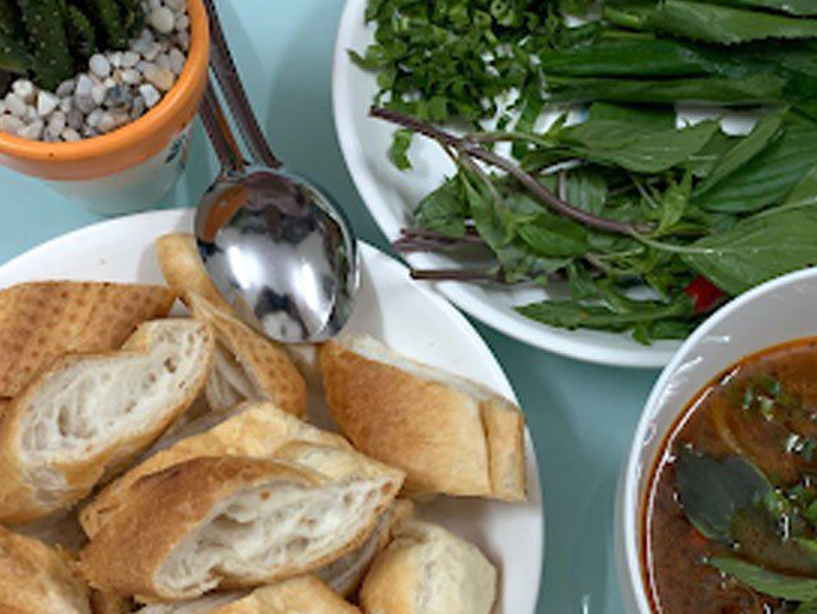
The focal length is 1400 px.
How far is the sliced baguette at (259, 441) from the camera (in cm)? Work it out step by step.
Edges: (78, 520), (399, 473)
Real size ≈ 9.5 cm
Size in pixels = √((399 - 78)² + (520 - 473)²) = 324 px
Distance from the camera = focal length · real size / size in pixels = 1400 · 9.5 / 324 = 41.0 cm
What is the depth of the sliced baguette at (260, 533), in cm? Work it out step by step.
Edges: (82, 551), (399, 486)
Real size ≈ 9.1 cm
Size in pixels = √((399 - 82)² + (551 - 486)²) = 324 px
Distance from the camera = focal length · real size / size in pixels = 1400 · 9.1 / 324 = 39.3 cm
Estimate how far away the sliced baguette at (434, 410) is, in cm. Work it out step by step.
Edges: (321, 384), (526, 473)
Real size ≈ 6.7 cm
Size in pixels = √((526 - 321)² + (473 - 384)²) = 223 px
Distance from the camera = focal length · real size / size in pixels = 1400 · 6.7 / 223 = 42.1 cm
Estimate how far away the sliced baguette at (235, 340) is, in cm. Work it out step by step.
Edges: (159, 237), (303, 418)
Real size ≈ 7.3 cm
Size in pixels = √((303 - 159)² + (418 - 237)²) = 231 px
Distance from the camera = focal length · real size / size in pixels = 1400 · 7.3 / 231 = 44.2 cm
